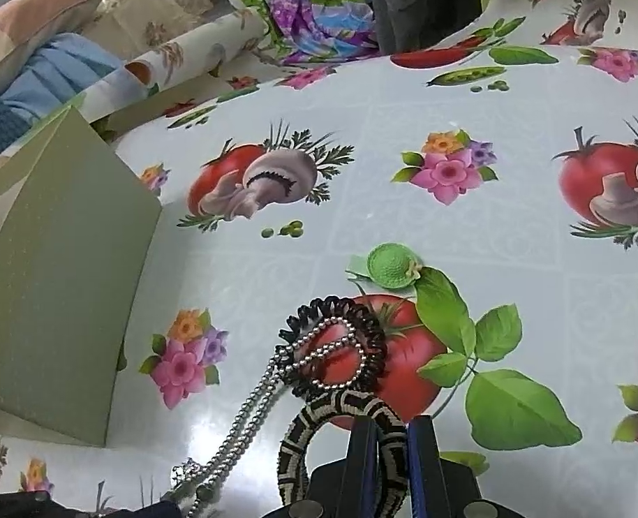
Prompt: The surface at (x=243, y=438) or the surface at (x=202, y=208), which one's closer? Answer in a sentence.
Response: The surface at (x=243, y=438) is in front.

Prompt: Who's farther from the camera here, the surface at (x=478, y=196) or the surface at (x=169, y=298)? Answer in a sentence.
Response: The surface at (x=169, y=298) lies farther out.

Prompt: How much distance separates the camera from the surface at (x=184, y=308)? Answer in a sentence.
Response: The surface at (x=184, y=308) sits about 24.0cm away.

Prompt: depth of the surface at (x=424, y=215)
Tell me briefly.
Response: Roughly 22.1cm from the viewpoint.

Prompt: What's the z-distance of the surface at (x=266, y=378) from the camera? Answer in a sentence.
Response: It's about 19.6cm away.

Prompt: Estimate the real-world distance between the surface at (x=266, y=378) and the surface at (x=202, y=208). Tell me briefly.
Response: Looks like 13.8cm.

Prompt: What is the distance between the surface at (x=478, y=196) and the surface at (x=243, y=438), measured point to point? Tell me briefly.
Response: roughly 17.0cm

